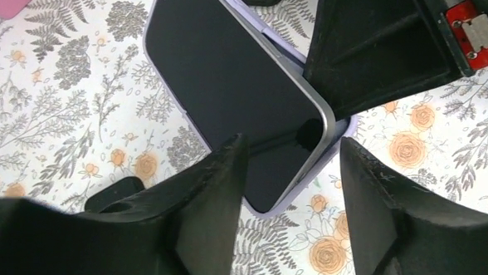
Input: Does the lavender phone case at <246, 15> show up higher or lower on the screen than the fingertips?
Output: Higher.
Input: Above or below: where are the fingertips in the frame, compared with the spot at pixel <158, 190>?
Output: Above.
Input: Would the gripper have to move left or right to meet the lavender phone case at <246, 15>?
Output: Left.
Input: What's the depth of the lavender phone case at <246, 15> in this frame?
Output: Approximately 7 inches.
